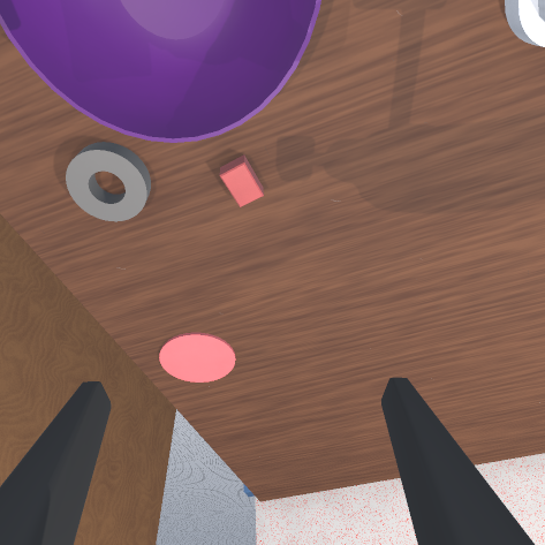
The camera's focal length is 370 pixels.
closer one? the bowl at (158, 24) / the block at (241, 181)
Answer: The bowl.
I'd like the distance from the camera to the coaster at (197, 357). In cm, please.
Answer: 50.1 cm.
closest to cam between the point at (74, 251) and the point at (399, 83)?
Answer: The point at (399, 83).
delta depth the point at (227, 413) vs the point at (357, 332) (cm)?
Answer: 10.6 cm.
